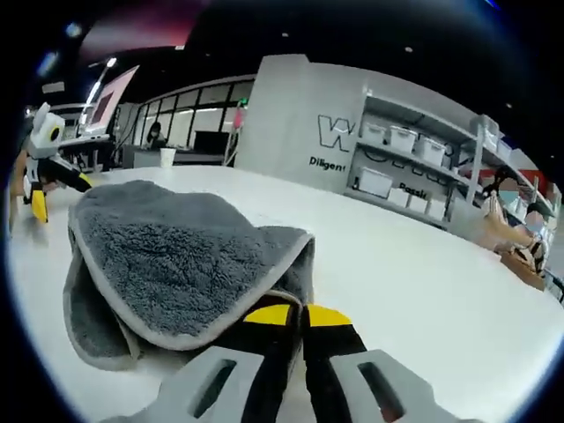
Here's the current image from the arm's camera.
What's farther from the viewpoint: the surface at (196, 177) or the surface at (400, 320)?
The surface at (196, 177).
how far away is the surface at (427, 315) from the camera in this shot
0.14 meters.
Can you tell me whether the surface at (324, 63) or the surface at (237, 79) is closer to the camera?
The surface at (324, 63).
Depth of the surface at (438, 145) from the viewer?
1.43 meters.
